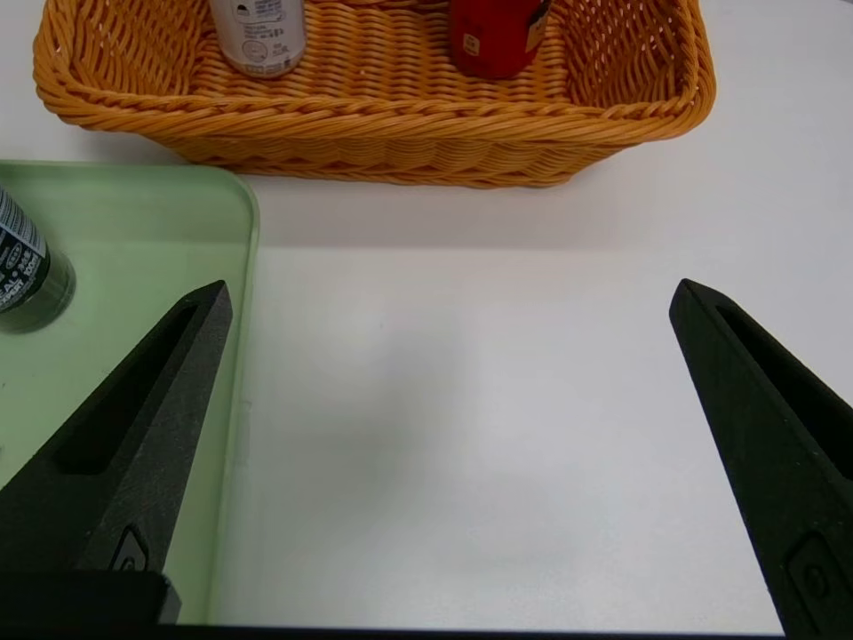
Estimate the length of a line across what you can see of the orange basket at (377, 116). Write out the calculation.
Physical size: about 29.0 cm
Edges: (37, 94), (716, 94)
Apparent size = 716 - 37 = 679 px
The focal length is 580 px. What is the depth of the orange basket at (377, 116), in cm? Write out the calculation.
Distance = focal length * physical size / apparent size = 580 * 29.0 / 679 = 24.8 cm
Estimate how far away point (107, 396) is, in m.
0.085
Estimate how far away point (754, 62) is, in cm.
38.0
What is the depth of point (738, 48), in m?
0.385
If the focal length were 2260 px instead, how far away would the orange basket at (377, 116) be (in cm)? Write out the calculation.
Distance = focal length * physical size / apparent size = 2260 * 29.0 / 679 = 96.5 cm
